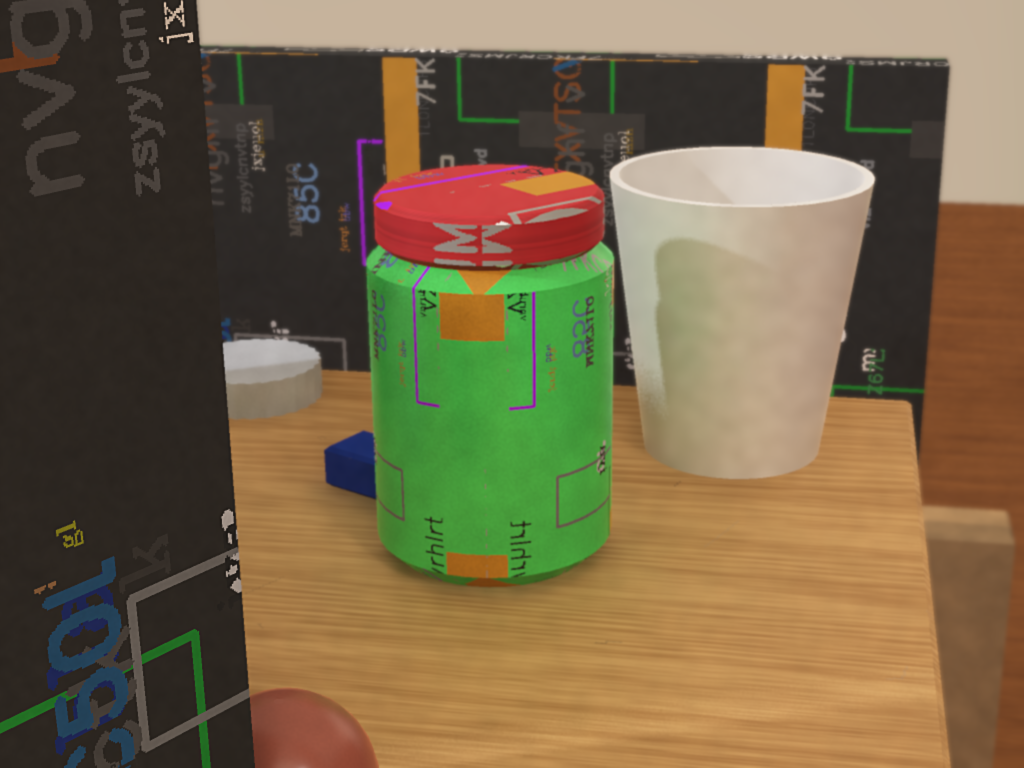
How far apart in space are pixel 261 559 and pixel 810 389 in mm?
184

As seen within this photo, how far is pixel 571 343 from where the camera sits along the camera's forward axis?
45.1 cm

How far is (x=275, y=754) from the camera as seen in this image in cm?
33.1

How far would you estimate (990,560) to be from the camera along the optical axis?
1.640 meters

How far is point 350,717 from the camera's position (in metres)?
0.348

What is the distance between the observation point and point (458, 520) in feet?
1.516

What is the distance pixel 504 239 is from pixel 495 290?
1.4cm

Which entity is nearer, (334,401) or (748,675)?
(748,675)

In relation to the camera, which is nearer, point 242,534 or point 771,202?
point 242,534

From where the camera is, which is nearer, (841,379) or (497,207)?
(497,207)

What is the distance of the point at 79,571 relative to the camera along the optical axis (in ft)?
0.897

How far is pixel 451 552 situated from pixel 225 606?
16.9 centimetres

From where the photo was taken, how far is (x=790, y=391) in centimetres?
53.3

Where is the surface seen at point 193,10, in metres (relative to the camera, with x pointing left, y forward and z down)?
(0.051, 0.267, -0.060)

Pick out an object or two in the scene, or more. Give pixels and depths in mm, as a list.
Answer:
- cup (737,300): 515 mm
- jar (491,372): 446 mm

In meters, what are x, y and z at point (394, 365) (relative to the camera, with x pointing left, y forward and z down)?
(0.032, 0.458, -0.005)

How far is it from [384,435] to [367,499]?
0.066m

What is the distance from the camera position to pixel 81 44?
252 millimetres
